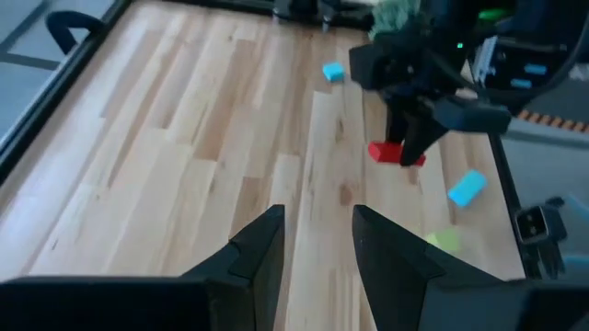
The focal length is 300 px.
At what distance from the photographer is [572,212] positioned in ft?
4.622

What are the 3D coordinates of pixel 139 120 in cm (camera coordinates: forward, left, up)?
(47.4, 25.1, 7.6)

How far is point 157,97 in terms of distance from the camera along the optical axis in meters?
0.502

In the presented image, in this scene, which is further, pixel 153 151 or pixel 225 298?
pixel 153 151

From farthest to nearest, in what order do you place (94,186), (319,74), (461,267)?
1. (319,74)
2. (94,186)
3. (461,267)

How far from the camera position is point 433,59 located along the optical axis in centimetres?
27.2

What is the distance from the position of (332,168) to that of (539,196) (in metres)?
1.600

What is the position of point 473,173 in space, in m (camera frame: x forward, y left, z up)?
(0.458, -0.274, -0.008)

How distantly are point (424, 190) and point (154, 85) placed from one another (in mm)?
483

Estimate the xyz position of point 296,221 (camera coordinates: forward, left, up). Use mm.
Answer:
(411, 0, -73)

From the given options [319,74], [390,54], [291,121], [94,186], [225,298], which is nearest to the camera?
[225,298]

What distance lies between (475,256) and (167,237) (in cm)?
41.6

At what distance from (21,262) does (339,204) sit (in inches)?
15.82

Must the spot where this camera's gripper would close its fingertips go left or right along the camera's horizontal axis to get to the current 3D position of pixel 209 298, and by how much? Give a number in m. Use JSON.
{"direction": "left", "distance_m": 0.020}

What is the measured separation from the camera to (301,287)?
1.206 feet

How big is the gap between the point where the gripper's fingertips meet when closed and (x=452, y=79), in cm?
22.8

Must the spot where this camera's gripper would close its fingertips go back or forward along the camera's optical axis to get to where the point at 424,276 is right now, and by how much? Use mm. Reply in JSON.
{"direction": "back", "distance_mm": 49}

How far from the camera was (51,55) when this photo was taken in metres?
1.750

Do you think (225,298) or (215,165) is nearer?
(225,298)

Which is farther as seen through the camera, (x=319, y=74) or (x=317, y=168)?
(x=319, y=74)

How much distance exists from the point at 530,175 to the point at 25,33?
3.073 m

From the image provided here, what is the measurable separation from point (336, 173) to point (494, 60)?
507 millimetres

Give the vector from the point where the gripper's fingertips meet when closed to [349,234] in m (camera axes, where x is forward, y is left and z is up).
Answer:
(0.298, -0.062, -0.072)

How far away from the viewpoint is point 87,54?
1.732ft

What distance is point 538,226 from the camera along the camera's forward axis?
392 mm

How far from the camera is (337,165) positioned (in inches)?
18.27

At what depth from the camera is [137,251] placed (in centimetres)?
37.1
